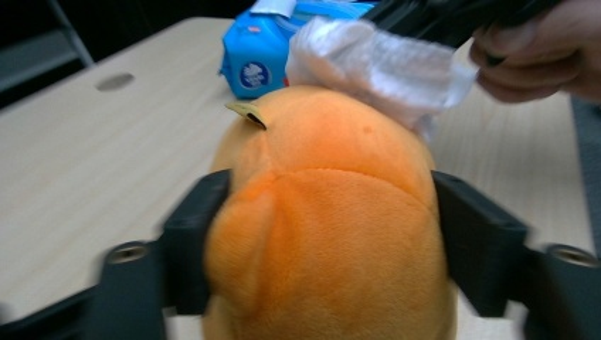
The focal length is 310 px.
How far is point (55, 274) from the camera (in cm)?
20.6
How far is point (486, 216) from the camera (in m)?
0.070
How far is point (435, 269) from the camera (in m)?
0.077
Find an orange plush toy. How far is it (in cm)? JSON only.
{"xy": [326, 213], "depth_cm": 7.2}
